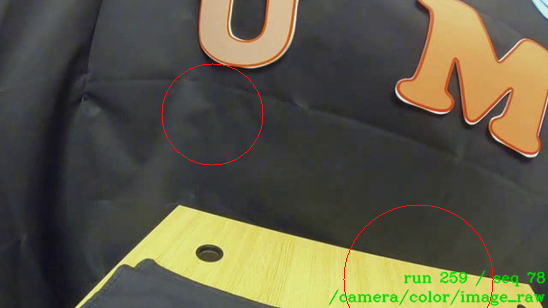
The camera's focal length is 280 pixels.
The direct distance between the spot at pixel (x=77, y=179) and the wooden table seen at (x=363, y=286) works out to 791mm.
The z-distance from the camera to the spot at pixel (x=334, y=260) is 533mm.
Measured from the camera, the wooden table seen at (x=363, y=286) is 465mm away.
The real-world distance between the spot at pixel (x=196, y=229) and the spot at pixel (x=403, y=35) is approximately 622mm.
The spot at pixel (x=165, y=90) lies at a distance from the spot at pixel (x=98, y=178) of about 342mm.
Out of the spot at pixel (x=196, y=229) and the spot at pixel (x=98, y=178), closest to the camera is the spot at pixel (x=196, y=229).
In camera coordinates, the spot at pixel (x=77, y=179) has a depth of 628mm.
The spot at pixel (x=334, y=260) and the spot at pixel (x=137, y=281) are 399mm apart.
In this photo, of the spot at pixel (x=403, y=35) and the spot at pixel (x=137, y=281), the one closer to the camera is the spot at pixel (x=137, y=281).
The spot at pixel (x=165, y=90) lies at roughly 603mm from the camera.
